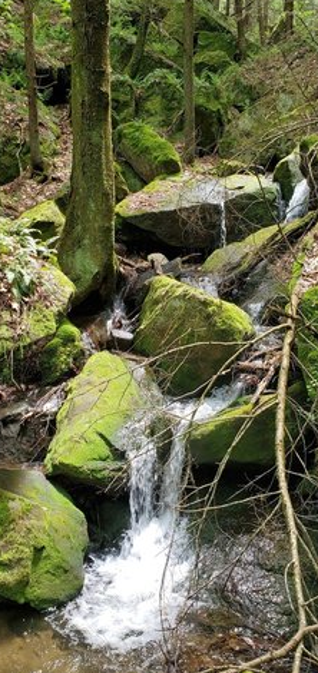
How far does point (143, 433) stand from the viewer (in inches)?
258

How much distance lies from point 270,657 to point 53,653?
11.4 feet

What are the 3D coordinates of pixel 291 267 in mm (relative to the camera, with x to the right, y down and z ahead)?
(1538, -803, 7372)

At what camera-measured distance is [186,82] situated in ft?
45.3

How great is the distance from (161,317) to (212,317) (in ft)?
3.07

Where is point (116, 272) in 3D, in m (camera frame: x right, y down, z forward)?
(-0.66, -0.99, 9.95)

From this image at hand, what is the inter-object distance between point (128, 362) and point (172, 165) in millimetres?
6229

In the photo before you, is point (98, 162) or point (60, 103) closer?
point (98, 162)

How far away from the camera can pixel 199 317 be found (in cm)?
787

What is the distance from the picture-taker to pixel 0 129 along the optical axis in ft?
43.2

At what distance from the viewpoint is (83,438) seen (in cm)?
662

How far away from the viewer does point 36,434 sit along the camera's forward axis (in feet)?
23.3

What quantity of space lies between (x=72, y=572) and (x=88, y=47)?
6542 mm

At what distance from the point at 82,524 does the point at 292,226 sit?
528 centimetres

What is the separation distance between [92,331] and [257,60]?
12.3 meters

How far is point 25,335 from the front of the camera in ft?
21.9

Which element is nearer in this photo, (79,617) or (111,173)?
(79,617)

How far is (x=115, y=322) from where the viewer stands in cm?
943

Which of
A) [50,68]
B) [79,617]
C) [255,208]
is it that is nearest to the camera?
[79,617]

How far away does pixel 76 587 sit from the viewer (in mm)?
5888

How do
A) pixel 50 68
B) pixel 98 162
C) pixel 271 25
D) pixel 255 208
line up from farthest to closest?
pixel 271 25, pixel 50 68, pixel 255 208, pixel 98 162

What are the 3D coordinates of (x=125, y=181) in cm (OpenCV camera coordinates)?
(-69, -320, 1322)

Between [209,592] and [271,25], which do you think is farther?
[271,25]
